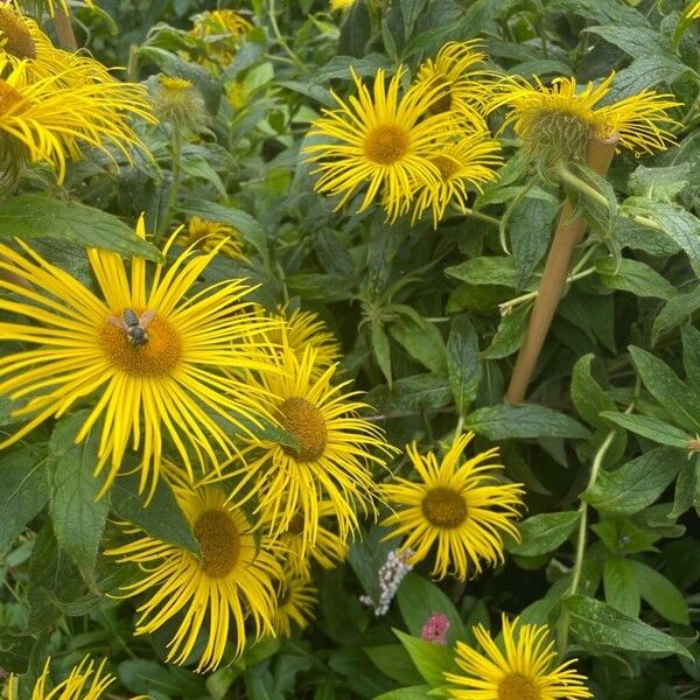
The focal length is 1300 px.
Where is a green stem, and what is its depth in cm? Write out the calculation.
Position in the image: (173, 186)
Opposite edges: (159, 245), (179, 130)
Size in pixels = √((179 - 159)² + (245 - 130)²) = 117 px
True size ≈ 6.5 cm
Distance = focal length × true size / size in pixels = 1300 × 6.5 / 117 = 72.2 cm
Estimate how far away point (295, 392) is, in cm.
66.6
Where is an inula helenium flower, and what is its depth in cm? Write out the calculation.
Position in the image: (454, 510)
Opposite edges: (396, 477), (503, 546)
Size in pixels = √((503 - 396)² + (546 - 477)²) = 127 px
True size ≈ 7.2 cm
Distance = focal length × true size / size in pixels = 1300 × 7.2 / 127 = 73.7 cm
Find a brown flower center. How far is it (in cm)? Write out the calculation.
Position in the image: (146, 352)
Opposite edges: (102, 345), (181, 351)
Size in pixels = √((181 - 102)² + (351 - 345)²) = 79 px
True size ≈ 3.5 cm
Distance = focal length × true size / size in pixels = 1300 × 3.5 / 79 = 57.6 cm
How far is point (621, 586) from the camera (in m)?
0.730
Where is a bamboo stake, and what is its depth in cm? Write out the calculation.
Position in the image: (555, 274)
Opposite edges: (511, 403), (614, 134)
Size in pixels = √((614 - 511)² + (403 - 134)²) = 288 px
True size ≈ 15.4 cm
Distance = focal length × true size / size in pixels = 1300 × 15.4 / 288 = 69.5 cm
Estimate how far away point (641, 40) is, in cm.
72.0
